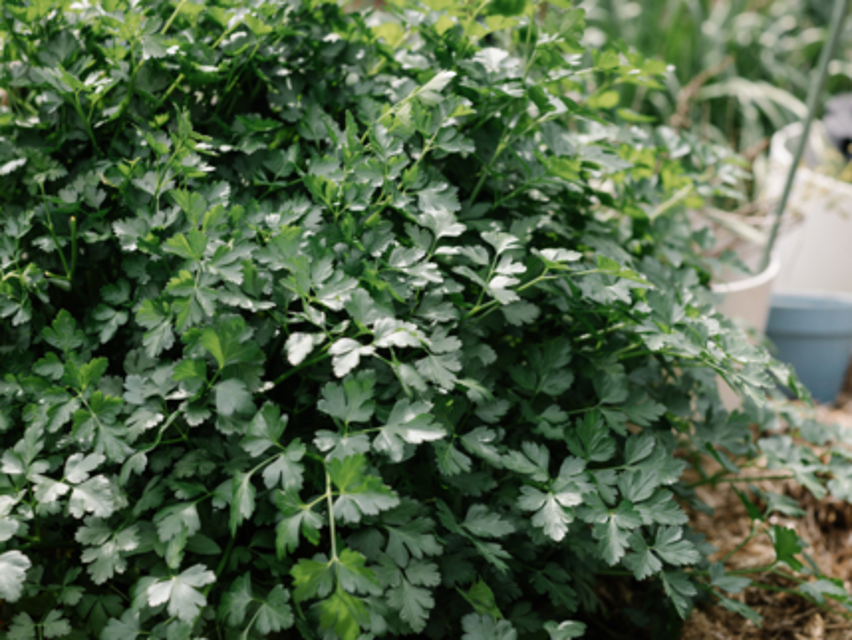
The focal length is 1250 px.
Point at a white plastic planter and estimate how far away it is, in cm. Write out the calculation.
Pixel: (745, 311)
Endpoints: (725, 408), (773, 257)
Span in pixels = √((773 − 725)² + (408 − 257)²) = 158 px
Physical span ≈ 16.8 cm
Distance from the camera = focal length × physical span / span in pixels = 1250 × 16.8 / 158 = 132.9 cm
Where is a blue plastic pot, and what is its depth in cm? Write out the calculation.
Pixel: (817, 336)
Endpoints: (809, 293), (829, 402)
Span in pixels = √((829 − 809)² + (402 − 293)²) = 111 px
Physical span ≈ 13.5 cm
Distance from the camera = focal length × physical span / span in pixels = 1250 × 13.5 / 111 = 152.0 cm
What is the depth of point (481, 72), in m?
0.999
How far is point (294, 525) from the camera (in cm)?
87.6
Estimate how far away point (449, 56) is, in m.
0.995
